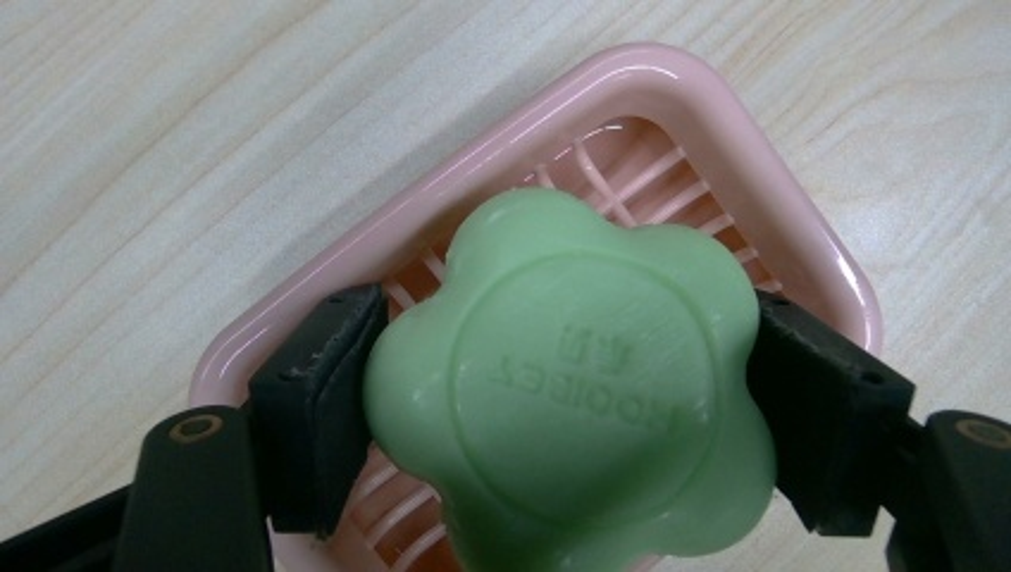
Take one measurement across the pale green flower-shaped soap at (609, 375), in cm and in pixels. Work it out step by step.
True size ≈ 5.6 cm
Edges: (365, 403), (744, 360)
Apparent size = √((744 - 365)² + (403 - 360)²) = 381 px
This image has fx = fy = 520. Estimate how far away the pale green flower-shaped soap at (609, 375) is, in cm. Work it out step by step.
Depth = focal length · true size / apparent size = 520 · 5.6 / 381 = 7.6 cm
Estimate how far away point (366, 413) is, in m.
0.08
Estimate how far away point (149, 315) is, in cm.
12.7
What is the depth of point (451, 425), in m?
0.07
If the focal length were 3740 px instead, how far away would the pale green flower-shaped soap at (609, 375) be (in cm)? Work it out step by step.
Depth = focal length · true size / apparent size = 3740 · 5.6 / 381 = 55.0 cm
